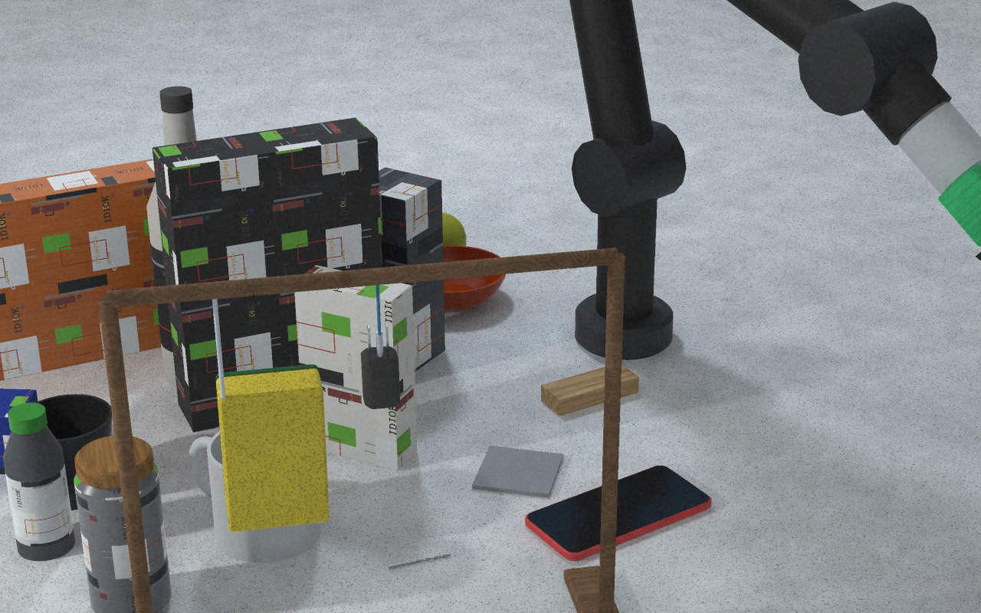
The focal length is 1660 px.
viewer distance to the surface at 243,538 - 1.39m.
the phone at 637,512 camera depth - 1.45m.
the tile at 518,471 observed depth - 1.52m.
the box at 258,233 depth value - 1.53m.
